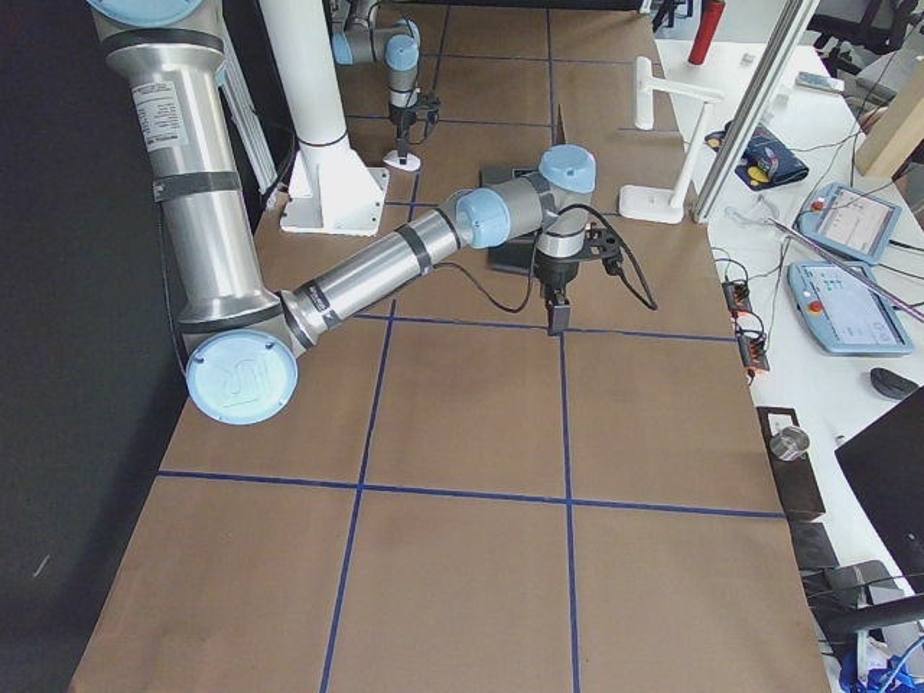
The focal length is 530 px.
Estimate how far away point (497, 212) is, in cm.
69.2
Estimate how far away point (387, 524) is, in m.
0.981
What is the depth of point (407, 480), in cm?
102.9
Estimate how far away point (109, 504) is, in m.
1.051
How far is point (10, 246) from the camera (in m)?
0.746
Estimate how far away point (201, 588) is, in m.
0.922
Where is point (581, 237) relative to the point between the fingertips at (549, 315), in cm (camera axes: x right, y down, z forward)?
1.8, -10.8, -17.3
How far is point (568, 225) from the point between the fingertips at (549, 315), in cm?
23.8
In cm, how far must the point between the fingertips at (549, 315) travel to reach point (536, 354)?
24.5
